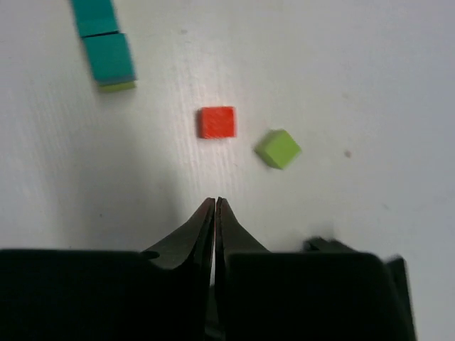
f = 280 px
[request] Please say whether the teal block at pixel (108, 51) lies to the right of the robot's hand. Yes or no?
[reply] no
[request] Please say whether the lime green block at pixel (277, 148) lies to the right of the robot's hand. Yes or no?
[reply] yes
[request] Does the TCP fall short of the lime green block at pixel (277, 148) after 9.8 centimetres along its heading? Yes or no?
[reply] no
[request] Would the hand remain short of the red cube following a 4 centimetres forward move along its axis? Yes or no?
[reply] yes
[request] How far ahead of your fingertips is the teal block at pixel (108, 51), counting only the way the gripper faces? Measure in cm.
[reply] 8.2
